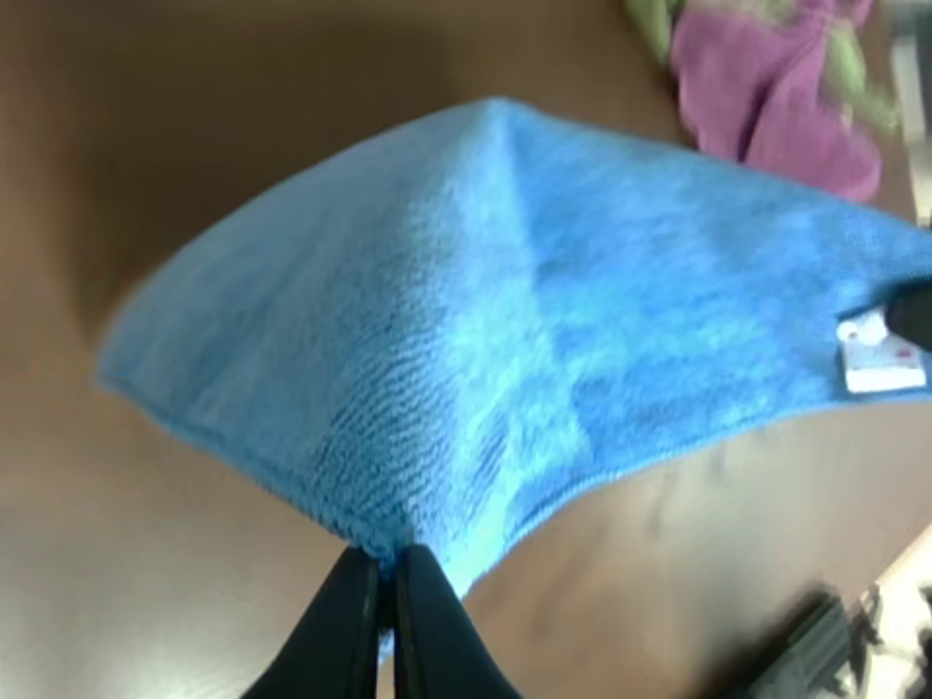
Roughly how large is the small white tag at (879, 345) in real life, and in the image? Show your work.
Real size ≈ 2.6 cm
Endpoints: (874, 312), (887, 388)
Size in the image = sqrt((887 - 874)^2 + (388 - 312)^2) = 77 px
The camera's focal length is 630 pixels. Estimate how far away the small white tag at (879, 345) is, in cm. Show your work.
Depth = focal length * real size / size in the image = 630 * 2.6 / 77 = 21.3 cm
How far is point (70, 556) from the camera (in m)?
0.316
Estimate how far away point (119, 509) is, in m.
0.328
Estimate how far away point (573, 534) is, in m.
0.483
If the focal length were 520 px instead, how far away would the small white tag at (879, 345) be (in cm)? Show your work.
Depth = focal length * real size / size in the image = 520 * 2.6 / 77 = 17.6 cm
